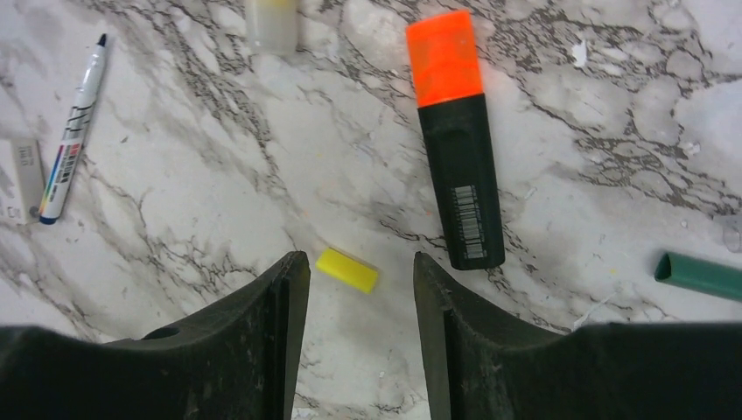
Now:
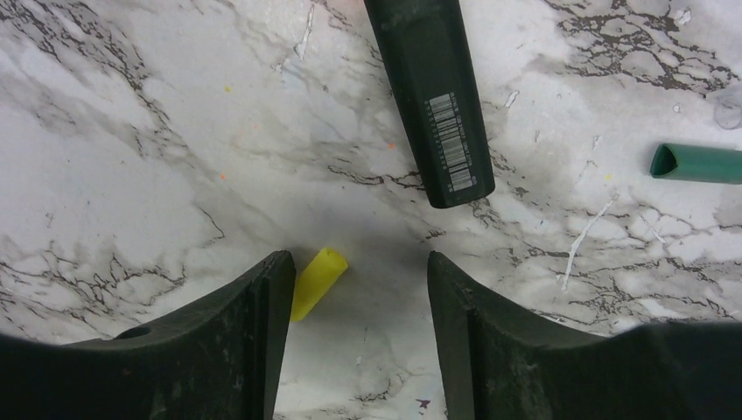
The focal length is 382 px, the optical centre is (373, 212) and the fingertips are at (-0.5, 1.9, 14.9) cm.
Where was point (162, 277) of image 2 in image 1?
[253, 276]
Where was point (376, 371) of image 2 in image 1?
[394, 387]
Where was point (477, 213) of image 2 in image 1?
[491, 279]
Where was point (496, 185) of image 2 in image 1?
[507, 260]
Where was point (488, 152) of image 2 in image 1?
[502, 232]
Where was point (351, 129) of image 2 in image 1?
[400, 196]
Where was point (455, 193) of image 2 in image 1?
[469, 260]
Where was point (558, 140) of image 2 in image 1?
[568, 232]
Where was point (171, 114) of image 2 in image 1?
[280, 166]
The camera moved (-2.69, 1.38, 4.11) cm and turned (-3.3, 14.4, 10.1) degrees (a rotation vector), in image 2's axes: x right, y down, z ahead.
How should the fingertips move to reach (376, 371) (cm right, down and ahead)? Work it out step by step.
Same point in image 1: (394, 387)
Lens distortion: small
Without the rotation = (394, 387) rotated by (3.3, -14.4, -10.1) degrees = (326, 364)
Parallax in x = 326 − 376 = -50 px
Pixels from centre = 326 − 373 = -47 px
Depth = (focal length × move right − pixels from centre × move ahead) / parallax = (382 × (-2.69) − (-47) × 4.11) / (-50) = (-1027.58 − (-193.17)) / (-50) = -834.41 / (-50) = 16.7 cm
Right of the camera = (x − centre x) × depth / focal length = (376 − 373) × 16.7 / 382 = 0.1 cm
Down from the camera = (y − centre y) × depth / focal length = (371 − 212) × 16.7 / 382 = 7.0 cm
Offset = (right, down, depth) − fingertips = (0.1, 7.0, 16.7) − (-0.5, 1.9, 14.9) = (0.6, 5.1, 1.8) cm
If I closed now, would that point be between the fingertips? no
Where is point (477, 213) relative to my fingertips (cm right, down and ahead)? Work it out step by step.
Same point in image 1: (491, 279)
Lens distortion: small
Without the rotation = (491, 279) rotated by (3.3, -14.4, -10.1) degrees = (399, 242)
Parallax in x = 399 − 477 = -78 px
Pixels from centre = 399 − 373 = 26 px
Depth = (focal length × move right − pixels from centre × move ahead) / parallax = (382 × (-2.69) − 26 × 4.11) / (-78) = (-1027.58 − 106.86) / (-78) = -1134.44 / (-78) = 14.5 cm
Right of the camera = (x − centre x) × depth / focal length = (477 − 373) × 14.5 / 382 = 3.9 cm
Down from the camera = (y − centre y) × depth / focal length = (213 − 212) × 14.5 / 382 = 0.0 cm
Offset = (right, down, depth) − fingertips = (3.9, 0.0, 14.5) − (-0.5, 1.9, 14.9) = (4.4, -1.9, -0.4) cm
If I closed now, would that point be between the fingertips? maybe
